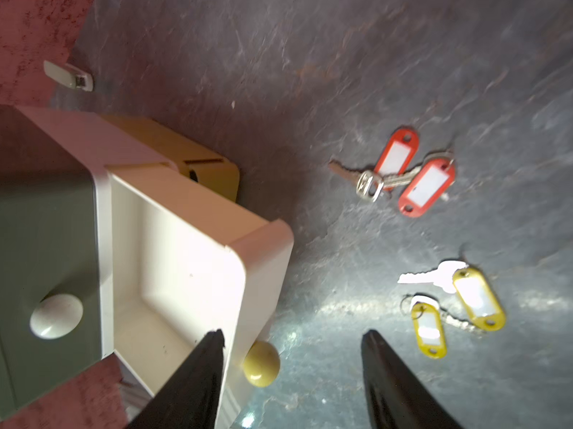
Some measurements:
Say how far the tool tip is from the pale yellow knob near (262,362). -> approximately 10.7 cm
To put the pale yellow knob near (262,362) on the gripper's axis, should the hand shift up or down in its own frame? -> down
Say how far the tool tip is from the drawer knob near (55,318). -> approximately 19.4 cm
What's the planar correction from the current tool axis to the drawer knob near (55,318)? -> left: 17.3 cm / down: 6.1 cm
